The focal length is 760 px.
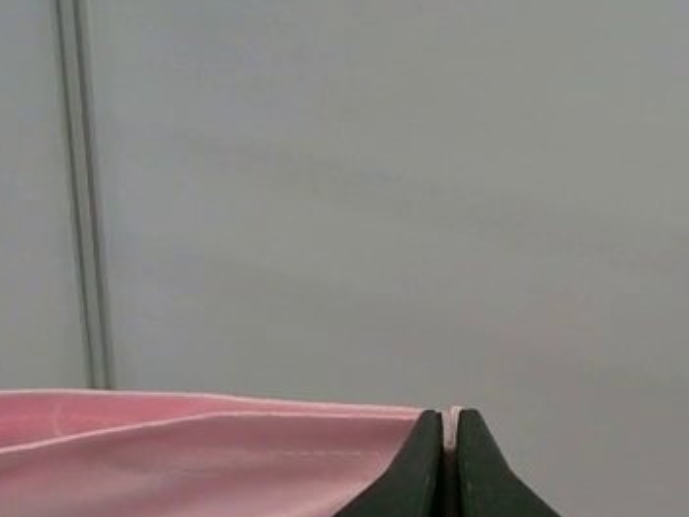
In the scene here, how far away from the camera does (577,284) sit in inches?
30.34

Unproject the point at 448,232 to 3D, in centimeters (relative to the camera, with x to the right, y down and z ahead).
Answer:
(11.7, -2.8, 83.9)

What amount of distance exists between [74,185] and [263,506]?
101.0 cm

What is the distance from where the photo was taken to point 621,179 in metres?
0.723

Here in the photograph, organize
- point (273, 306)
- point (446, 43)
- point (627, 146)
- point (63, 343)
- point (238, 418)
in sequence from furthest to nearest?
1. point (63, 343)
2. point (273, 306)
3. point (446, 43)
4. point (627, 146)
5. point (238, 418)

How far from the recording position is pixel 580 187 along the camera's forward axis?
2.451 feet

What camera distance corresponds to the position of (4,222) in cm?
103.8

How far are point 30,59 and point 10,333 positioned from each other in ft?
1.161

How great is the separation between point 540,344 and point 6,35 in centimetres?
75.4

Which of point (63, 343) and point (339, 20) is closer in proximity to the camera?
point (339, 20)

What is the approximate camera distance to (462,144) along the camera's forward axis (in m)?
0.808

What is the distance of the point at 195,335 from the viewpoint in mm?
1086

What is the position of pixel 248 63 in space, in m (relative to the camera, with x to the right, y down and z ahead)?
(-0.107, -0.224, 0.930)

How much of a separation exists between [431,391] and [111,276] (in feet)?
1.692

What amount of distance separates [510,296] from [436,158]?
0.169 metres

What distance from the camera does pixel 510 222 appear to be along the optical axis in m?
0.796

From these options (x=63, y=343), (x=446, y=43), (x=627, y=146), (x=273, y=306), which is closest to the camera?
(x=627, y=146)

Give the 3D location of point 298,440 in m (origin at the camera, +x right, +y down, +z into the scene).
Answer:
(-0.010, 0.040, 0.166)

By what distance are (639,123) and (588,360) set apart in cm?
25.1

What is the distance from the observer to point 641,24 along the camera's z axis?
2.248ft

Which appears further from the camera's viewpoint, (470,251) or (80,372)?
(80,372)

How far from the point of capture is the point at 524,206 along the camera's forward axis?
2.573 feet

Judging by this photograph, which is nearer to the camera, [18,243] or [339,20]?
[339,20]
